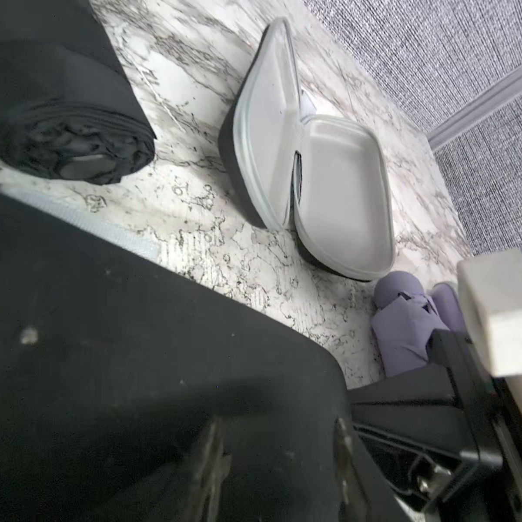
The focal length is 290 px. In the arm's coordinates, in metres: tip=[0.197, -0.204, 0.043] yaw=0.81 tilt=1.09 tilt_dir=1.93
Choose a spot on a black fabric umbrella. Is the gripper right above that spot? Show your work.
Black fabric umbrella: at (21, 58)
Going straight down, the gripper lands at: (257, 431)
Error right in the image ≈ -0.096 m
Error up in the image ≈ 0.108 m
Image right, in the arm's axes = (cos(yaw), sin(yaw)) = (cos(0.81), sin(0.81)) = (0.689, 0.724)
Image up, in the arm's axes = (-sin(yaw), cos(yaw)) = (-0.724, 0.689)
Move = error right × image right + error up × image up = -0.096 × (0.689, 0.724) + 0.108 × (-0.724, 0.689) = (-0.144, 0.005) m
New position = tip + move = (0.197, -0.204) + (-0.144, 0.005) = (0.053, -0.199) m
Distance to move = √((-0.144)² + 0.005²) = 0.144 m
Lined up (within 0.02 m)? 0.144 ≥ 0.02, so no
